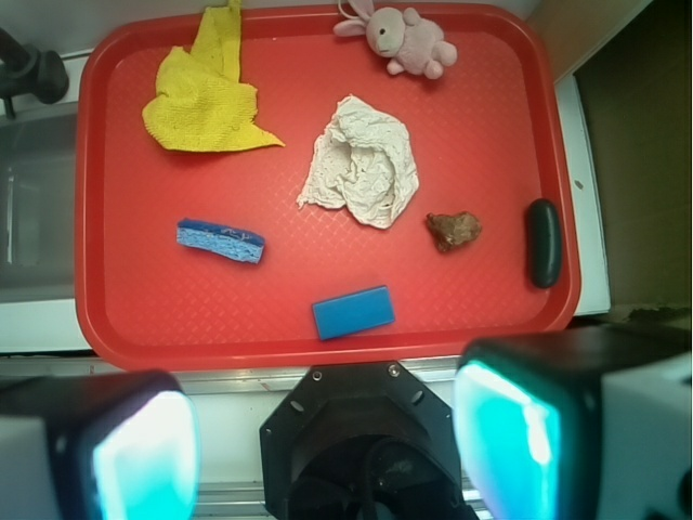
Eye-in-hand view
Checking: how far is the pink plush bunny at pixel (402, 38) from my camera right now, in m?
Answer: 0.280 metres
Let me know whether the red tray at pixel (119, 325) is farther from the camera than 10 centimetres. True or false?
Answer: True
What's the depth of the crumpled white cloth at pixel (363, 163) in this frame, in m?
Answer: 0.276 metres
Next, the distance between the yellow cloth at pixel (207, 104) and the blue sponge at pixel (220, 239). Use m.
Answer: 0.107 metres
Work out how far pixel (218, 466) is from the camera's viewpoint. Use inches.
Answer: 10.8 inches
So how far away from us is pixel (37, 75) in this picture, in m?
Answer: 0.279 metres
